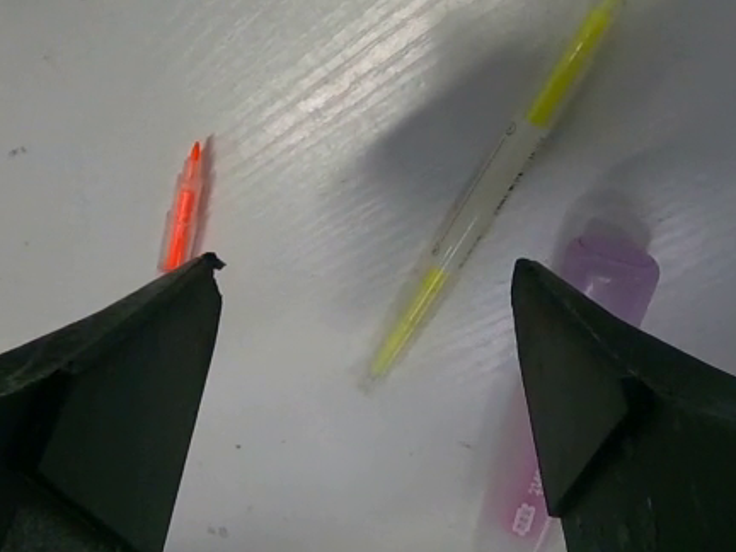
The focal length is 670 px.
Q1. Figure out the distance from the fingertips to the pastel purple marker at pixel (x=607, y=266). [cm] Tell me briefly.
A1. Right now, the pastel purple marker at pixel (x=607, y=266) is 6.9 centimetres from the gripper tips.

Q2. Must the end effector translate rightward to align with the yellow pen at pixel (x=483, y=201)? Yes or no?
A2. Yes.

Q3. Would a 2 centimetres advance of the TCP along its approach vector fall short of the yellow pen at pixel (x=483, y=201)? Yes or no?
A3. Yes.

